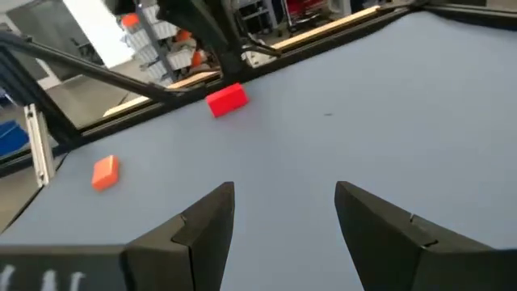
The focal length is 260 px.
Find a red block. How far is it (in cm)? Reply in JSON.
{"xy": [229, 99], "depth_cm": 40.6}
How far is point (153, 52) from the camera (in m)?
2.266
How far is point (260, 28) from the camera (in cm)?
363.9
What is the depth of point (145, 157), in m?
0.383
